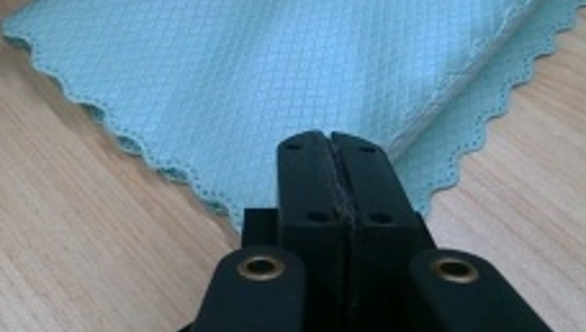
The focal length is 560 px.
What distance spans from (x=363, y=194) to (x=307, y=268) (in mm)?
15

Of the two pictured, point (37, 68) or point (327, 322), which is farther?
point (37, 68)

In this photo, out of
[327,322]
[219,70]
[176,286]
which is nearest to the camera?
[327,322]

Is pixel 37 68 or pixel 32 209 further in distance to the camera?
pixel 37 68

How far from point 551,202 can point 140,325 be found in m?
0.095

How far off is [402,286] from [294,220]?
0.056ft

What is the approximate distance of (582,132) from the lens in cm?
14.0

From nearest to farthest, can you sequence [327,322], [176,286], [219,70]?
[327,322]
[176,286]
[219,70]

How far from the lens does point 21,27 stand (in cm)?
15.4

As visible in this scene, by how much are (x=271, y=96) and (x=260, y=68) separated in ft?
0.034

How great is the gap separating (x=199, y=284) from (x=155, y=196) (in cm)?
2.4

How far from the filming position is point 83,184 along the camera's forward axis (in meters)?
0.132

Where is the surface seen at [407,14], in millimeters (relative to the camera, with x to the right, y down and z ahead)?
(32, -43, 159)

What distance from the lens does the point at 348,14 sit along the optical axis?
157 mm

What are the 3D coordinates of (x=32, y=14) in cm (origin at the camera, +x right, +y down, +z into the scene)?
(-7.4, -4.3, 15.5)

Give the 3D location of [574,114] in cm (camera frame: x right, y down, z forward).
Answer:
(7.2, -1.3, 14.3)

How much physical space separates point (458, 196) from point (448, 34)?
4.9 cm

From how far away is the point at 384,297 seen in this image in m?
0.078

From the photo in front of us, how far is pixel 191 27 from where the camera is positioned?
0.150 metres

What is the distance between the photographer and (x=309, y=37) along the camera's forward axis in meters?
0.147

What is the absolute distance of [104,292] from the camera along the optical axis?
117 millimetres

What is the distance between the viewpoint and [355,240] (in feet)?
0.255
